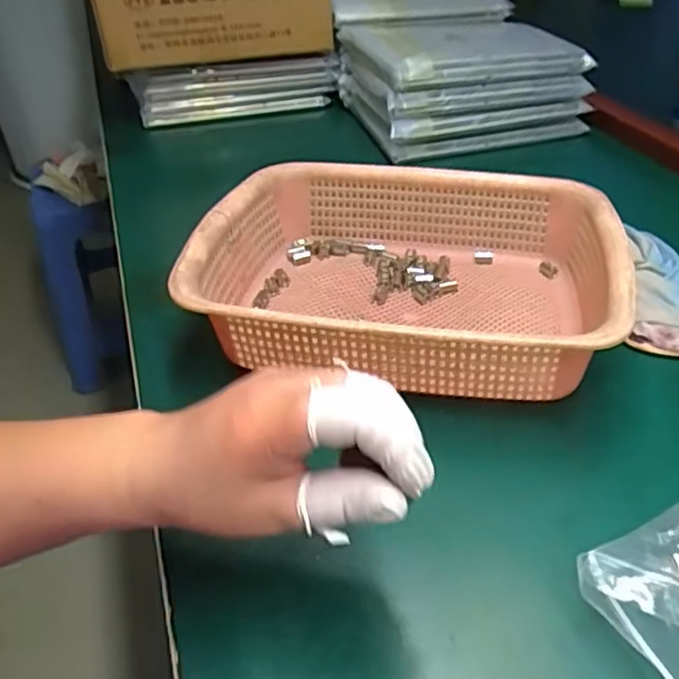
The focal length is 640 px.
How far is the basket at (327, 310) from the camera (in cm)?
47.0
